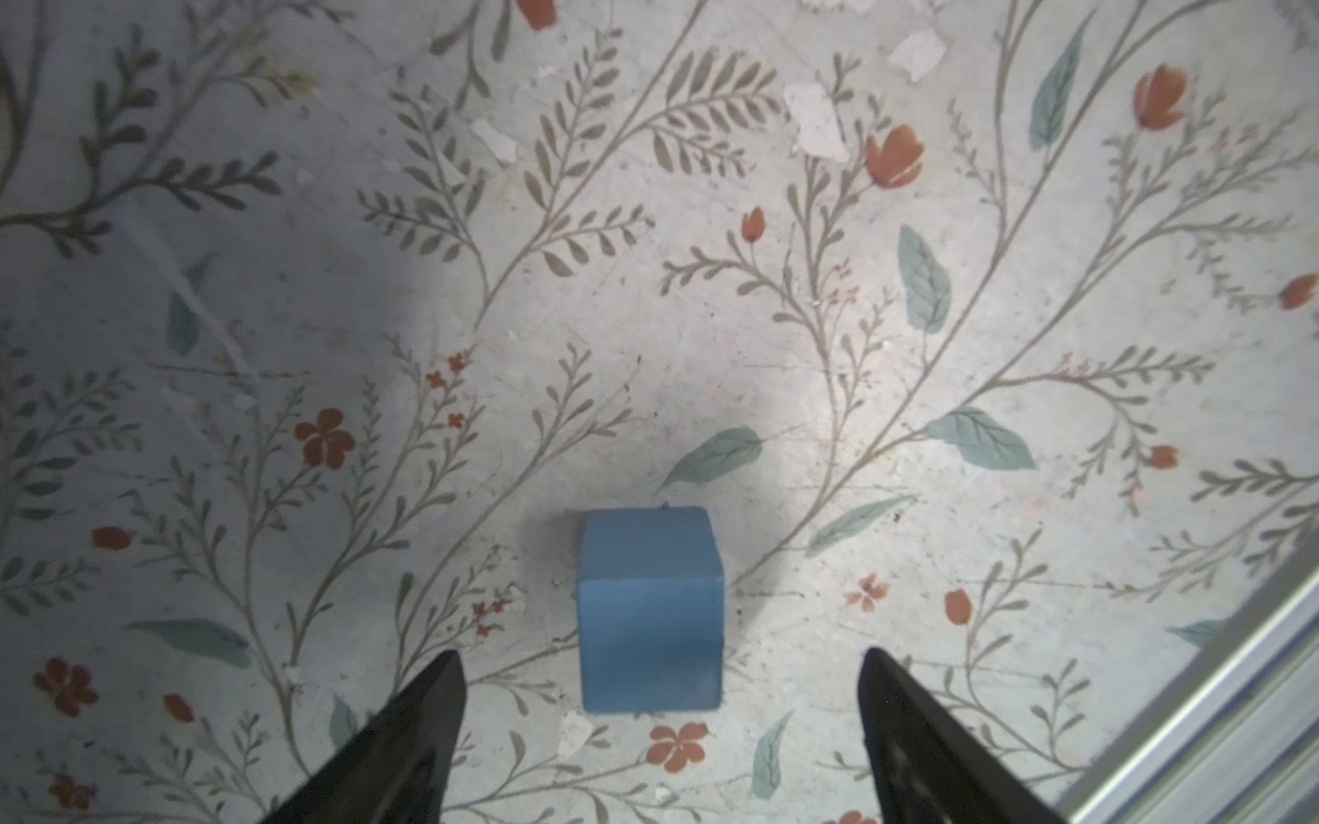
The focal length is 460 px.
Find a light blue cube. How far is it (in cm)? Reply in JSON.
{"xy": [650, 607], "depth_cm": 9.2}
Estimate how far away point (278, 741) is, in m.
0.133
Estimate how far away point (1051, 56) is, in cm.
9.6
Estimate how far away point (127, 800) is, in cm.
13.7
